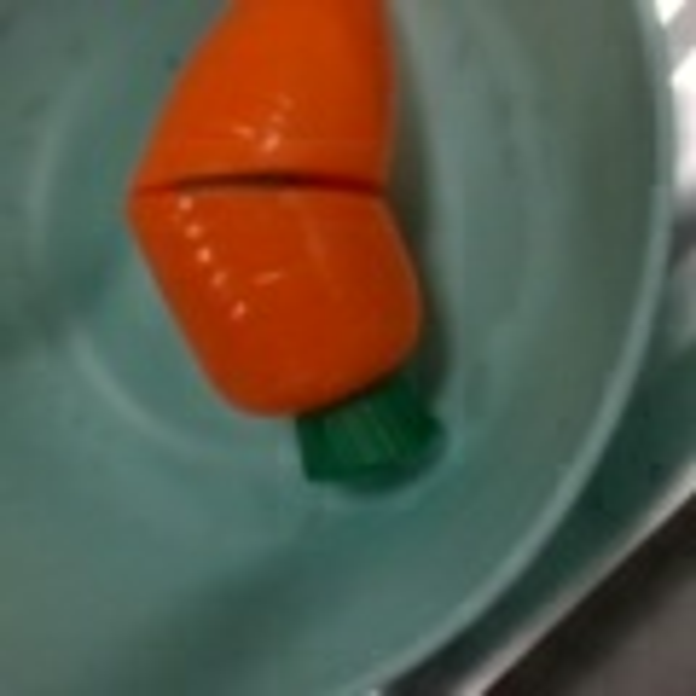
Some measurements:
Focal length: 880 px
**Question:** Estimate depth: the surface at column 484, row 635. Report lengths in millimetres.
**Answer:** about 135 millimeters

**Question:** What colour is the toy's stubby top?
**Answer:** Dark green

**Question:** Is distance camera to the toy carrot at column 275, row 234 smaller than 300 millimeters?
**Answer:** yep

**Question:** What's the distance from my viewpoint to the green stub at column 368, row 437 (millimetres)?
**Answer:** about 122 millimeters

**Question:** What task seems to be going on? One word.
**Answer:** Picking

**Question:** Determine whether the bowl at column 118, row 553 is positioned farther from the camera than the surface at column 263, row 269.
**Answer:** yep

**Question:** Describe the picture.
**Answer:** A shiny orange toy carrot with a green top and a split across it lies in a round teal dish.

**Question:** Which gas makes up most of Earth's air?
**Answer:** Nitrogen

